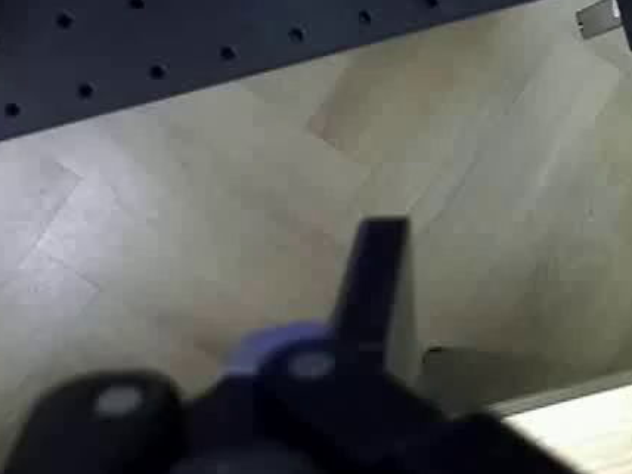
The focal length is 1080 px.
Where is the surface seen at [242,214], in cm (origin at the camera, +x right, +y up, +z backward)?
(-8.2, 2.8, -131.6)

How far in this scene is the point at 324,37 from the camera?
1.533 ft

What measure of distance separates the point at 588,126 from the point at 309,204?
35.2 centimetres

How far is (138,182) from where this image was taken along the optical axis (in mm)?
1314

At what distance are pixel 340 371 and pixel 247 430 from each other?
1.1cm

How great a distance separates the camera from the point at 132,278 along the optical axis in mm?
1327

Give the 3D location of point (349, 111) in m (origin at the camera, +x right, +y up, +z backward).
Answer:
(0.041, 0.150, -1.298)

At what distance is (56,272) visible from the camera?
132.8cm

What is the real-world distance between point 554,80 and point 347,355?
1.219 m

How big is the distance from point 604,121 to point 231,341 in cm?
52.1

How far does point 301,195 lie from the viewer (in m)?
1.311

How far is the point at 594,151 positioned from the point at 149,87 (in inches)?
36.41

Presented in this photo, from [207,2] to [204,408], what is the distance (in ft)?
1.187

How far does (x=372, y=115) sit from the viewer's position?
4.257 feet

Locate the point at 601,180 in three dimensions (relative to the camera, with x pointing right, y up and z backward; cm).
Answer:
(35.1, 6.7, -130.2)

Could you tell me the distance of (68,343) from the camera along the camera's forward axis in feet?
4.388

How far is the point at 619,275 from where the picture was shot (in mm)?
1315

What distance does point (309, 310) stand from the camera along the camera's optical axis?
4.354 ft
